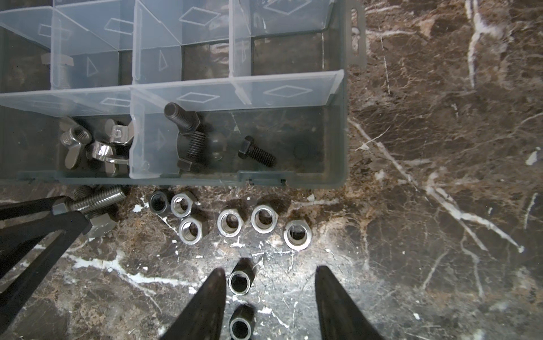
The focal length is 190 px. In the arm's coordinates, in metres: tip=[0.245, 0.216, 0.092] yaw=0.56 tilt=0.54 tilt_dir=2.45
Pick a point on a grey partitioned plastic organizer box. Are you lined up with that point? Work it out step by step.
Grey partitioned plastic organizer box: pixel (274, 67)
Spot straight below the gripper: (284, 236)
Gap right in the picture: about -0.010 m
Gap up in the picture: about 0.143 m
Picture right, in the arm's axes = (cos(yaw), sin(yaw)) = (cos(0.56), sin(0.56)) = (0.847, 0.531)
Picture up, in the arm's axes = (-sin(yaw), cos(yaw)) = (-0.531, 0.847)
Move = gap right * picture right + gap up * picture up = -0.010 * (0.847, 0.531) + 0.143 * (-0.531, 0.847) = (-0.084, 0.116) m
Target = tip + move = (0.245, 0.216) + (-0.084, 0.116) = (0.161, 0.332) m
Length of the move = sqrt((-0.084)^2 + 0.116^2) = 0.143 m
Lined up (within 0.02 m)? 0.143 >= 0.02, so no
